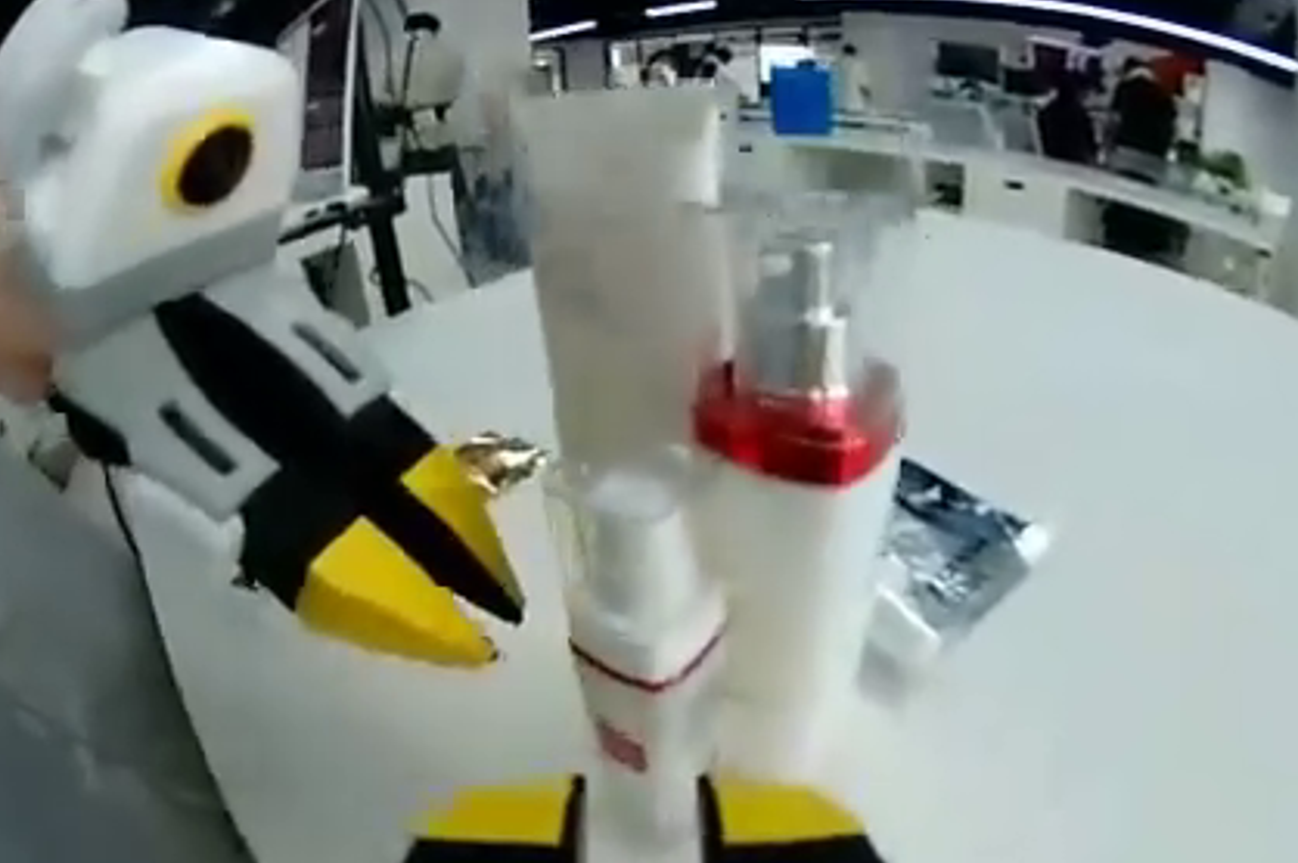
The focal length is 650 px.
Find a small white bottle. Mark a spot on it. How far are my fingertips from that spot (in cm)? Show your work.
Where the fingertips would meet: at (699, 747), depth ≈ 12.8 cm
Small white bottle: at (647, 619), depth ≈ 12.2 cm
Ahead = object depth - fingertip depth = 12.2 - 12.8 = -0.6 cm
Right of the fingertips ≈ -1.1 cm
Down from the fingertips ≈ -2.9 cm
Total distance = √(ahead² + right² + down²) = √((-0.6)² + (-1.1)² + (-2.9)²) = 3.2 cm
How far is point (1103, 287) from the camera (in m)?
0.62
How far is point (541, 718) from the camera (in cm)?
21.3
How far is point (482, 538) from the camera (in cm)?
16.3
